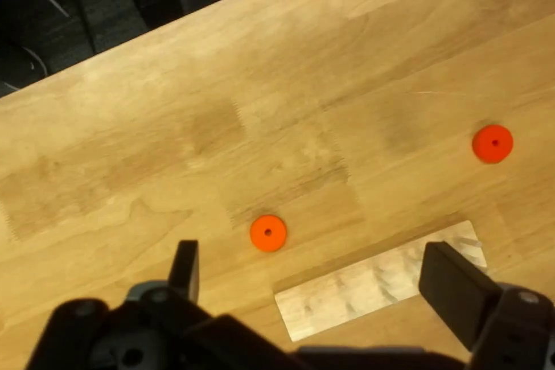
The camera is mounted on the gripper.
- estimated width of the orange disc at (268, 232): 3.8 centimeters.
- the orange disc at (268, 232) z-depth: 43.9 centimeters.
